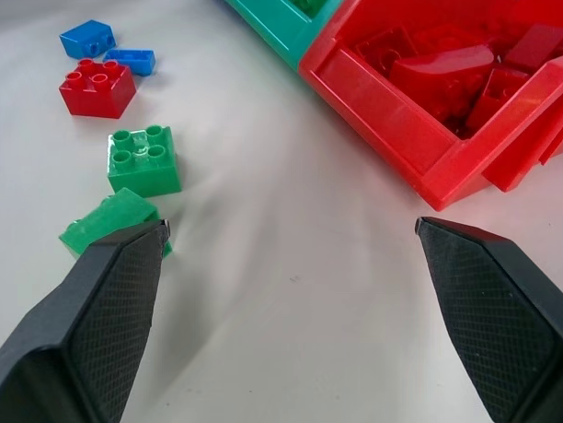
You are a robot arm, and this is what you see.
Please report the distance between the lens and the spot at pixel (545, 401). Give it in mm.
Maybe 59 millimeters.

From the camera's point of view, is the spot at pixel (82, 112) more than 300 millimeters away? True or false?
False.

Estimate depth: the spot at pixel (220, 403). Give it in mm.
The spot at pixel (220, 403) sits about 114 millimeters away.

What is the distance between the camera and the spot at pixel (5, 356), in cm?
It's about 5.4 centimeters away.

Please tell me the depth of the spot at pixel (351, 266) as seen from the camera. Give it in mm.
150 millimeters from the camera.

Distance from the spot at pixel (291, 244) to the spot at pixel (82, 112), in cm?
The distance is about 14.6 centimeters.

